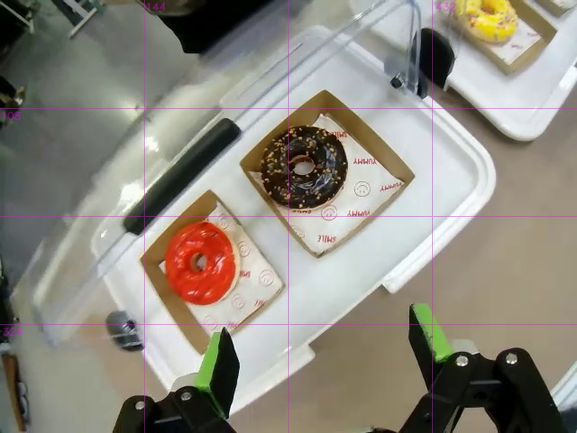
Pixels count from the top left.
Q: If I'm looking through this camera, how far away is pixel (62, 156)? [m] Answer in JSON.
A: {"result_m": 1.729}
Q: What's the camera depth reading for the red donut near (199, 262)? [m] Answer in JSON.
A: {"result_m": 0.354}
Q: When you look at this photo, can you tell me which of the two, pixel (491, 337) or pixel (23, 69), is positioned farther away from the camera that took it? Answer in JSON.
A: {"result": "pixel (23, 69)"}
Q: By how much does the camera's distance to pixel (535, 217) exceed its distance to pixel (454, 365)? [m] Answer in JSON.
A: {"result_m": 0.213}
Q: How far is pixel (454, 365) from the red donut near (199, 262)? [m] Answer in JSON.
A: {"result_m": 0.309}
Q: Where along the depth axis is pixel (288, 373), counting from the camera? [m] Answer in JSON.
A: {"result_m": 0.335}
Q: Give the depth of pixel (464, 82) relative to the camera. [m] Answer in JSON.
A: {"result_m": 0.316}
